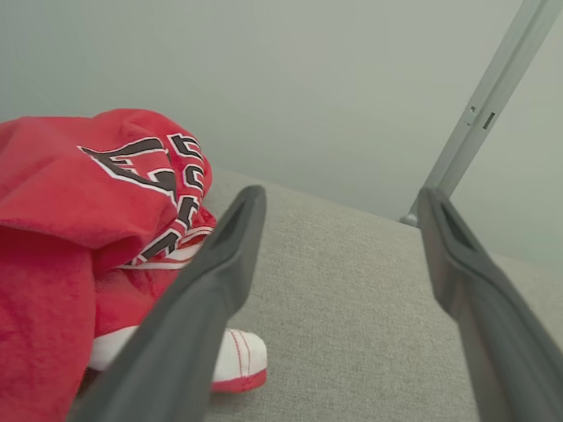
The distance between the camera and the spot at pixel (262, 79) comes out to 68.3 centimetres.
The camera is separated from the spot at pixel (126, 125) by 29.7 centimetres.
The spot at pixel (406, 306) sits 34.2 centimetres from the camera.
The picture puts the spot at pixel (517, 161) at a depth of 73.5 centimetres.
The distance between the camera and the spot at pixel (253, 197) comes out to 9.9 centimetres.
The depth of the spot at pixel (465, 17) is 59.6 centimetres.
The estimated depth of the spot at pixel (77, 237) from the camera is 17.3 centimetres.
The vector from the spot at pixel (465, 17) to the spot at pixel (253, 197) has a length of 67.5 centimetres.
